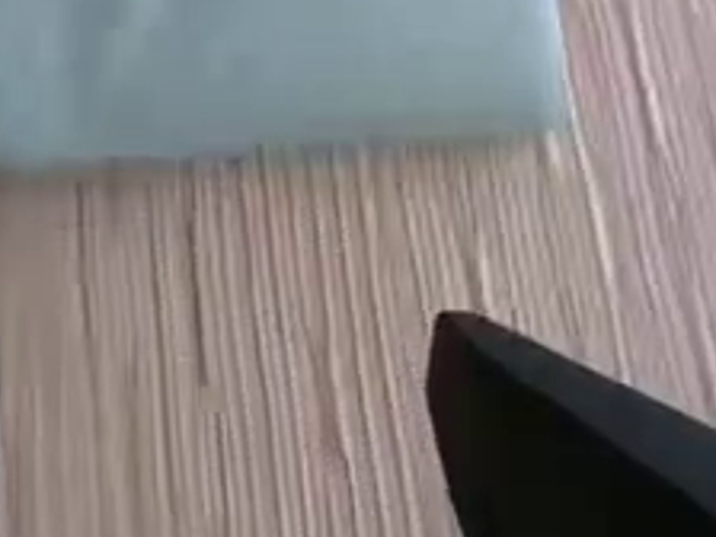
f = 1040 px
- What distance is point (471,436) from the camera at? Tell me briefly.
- The depth is 10.2 cm.
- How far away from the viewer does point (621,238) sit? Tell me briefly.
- Close to 20.8 cm.
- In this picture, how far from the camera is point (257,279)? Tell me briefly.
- The depth is 19.4 cm.
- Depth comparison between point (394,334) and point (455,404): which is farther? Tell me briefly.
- Point (394,334) is farther.
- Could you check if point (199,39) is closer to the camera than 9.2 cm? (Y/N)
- N.
